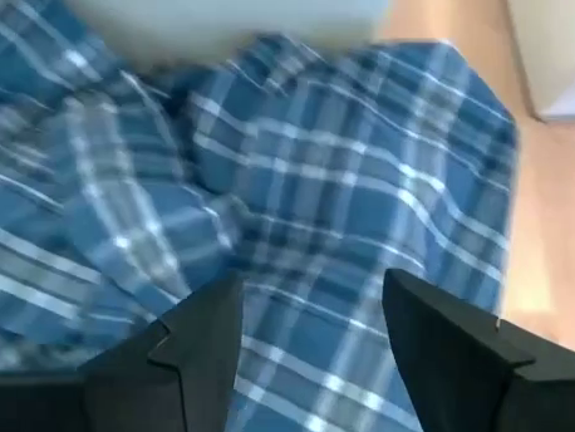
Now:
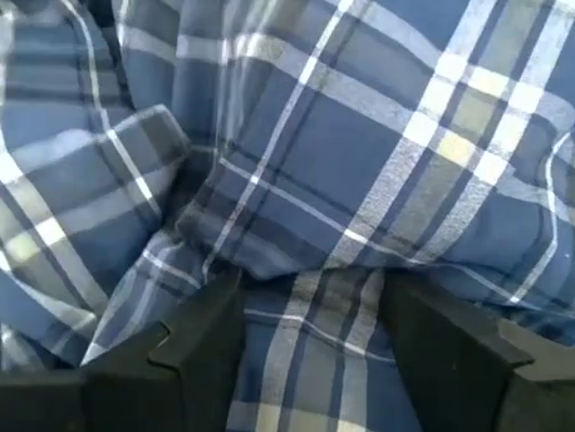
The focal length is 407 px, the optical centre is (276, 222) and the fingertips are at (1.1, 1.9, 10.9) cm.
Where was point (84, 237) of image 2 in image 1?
[191, 264]
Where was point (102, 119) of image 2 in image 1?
[200, 200]
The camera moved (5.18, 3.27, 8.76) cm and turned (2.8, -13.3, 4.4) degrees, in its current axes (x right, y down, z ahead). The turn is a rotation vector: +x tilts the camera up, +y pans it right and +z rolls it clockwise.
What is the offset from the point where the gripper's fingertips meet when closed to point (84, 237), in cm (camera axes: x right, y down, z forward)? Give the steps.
Match in image 1: (191, 264)
Lens distortion: small
With the camera's turn undone = (191, 264) rotated by (-2.8, 13.3, -4.4) degrees = (291, 286)
Parallax in x = 291 − 84 = 207 px
Pixels from centre = 291 − 276 = 15 px
Depth = (focal length × move right − pixels from centre × move ahead) ÷ parallax = (407 × 5.18 − 15 × 8.76) ÷ 207 = (2108.26 − 131.4) ÷ 207 = 1976.86 ÷ 207 = 9.6 cm
Right of the camera = (x − centre x) × depth ÷ focal length = (84 − 276) × 9.6 ÷ 407 = -4.5 cm
Down from the camera = (y − centre y) × depth ÷ focal length = (237 − 222) × 9.6 ÷ 407 = 0.4 cm
From the fingertips = (right, down, depth) − fingertips = (-4.5, 0.4, 9.6) − (1.1, 1.9, 10.9) = (-5.6, -1.5, -1.3) cm
Between the fingers? no
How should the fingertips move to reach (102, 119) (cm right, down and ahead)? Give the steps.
Match in image 1: (200, 200)
Lens distortion: small
With the camera's turn undone = (200, 200) rotated by (-2.8, 13.3, -4.4) degrees = (295, 222)
Parallax in x = 295 − 102 = 193 px
Pixels from centre = 295 − 276 = 19 px
Depth = (focal length × move right − pixels from centre × move ahead) ÷ parallax = (407 × 5.18 − 19 × 8.76) ÷ 193 = (2108.26 − 166.44) ÷ 193 = 1941.82 ÷ 193 = 10.1 cm
Right of the camera = (x − centre x) × depth ÷ focal length = (102 − 276) × 10.1 ÷ 407 = -4.3 cm
Down from the camera = (y − centre y) × depth ÷ focal length = (119 − 222) × 10.1 ÷ 407 = -2.6 cm
From the fingertips = (right, down, depth) − fingertips = (-4.3, -2.6, 10.1) − (1.1, 1.9, 10.9) = (-5.4, -4.5, -0.8) cm
Between the fingers? no
